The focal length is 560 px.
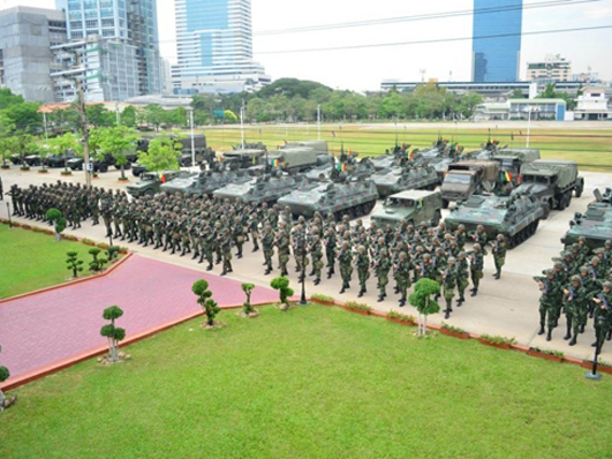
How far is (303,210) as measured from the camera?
21142 millimetres

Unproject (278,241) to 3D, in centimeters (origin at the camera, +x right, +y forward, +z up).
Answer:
(-76, 1525, -33)

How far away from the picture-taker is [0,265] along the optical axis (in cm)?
1726

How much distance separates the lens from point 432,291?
35.3ft

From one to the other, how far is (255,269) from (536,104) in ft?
237

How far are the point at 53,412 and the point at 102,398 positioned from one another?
726mm

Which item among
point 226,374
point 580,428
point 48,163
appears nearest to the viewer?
point 580,428

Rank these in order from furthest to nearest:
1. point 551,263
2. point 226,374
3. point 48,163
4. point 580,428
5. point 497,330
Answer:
1. point 48,163
2. point 551,263
3. point 497,330
4. point 226,374
5. point 580,428

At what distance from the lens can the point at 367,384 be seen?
9.16 metres

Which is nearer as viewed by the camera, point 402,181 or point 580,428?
point 580,428

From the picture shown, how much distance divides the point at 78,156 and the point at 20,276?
1139 inches

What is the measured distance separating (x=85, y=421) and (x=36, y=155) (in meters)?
44.2

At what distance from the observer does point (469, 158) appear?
97.2 feet

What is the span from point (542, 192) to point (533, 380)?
14812 mm

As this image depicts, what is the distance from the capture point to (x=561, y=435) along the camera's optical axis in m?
7.71

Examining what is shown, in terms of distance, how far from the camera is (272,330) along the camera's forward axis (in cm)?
1164

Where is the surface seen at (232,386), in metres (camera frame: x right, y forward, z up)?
(-1.21, 9.14, -2.57)

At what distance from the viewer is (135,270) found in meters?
16.7

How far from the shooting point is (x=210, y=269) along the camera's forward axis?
54.4ft

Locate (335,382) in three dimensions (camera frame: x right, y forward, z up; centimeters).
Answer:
(49, 927, -252)

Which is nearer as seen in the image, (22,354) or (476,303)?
(22,354)

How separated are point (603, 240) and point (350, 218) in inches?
398

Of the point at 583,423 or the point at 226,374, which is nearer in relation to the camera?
the point at 583,423
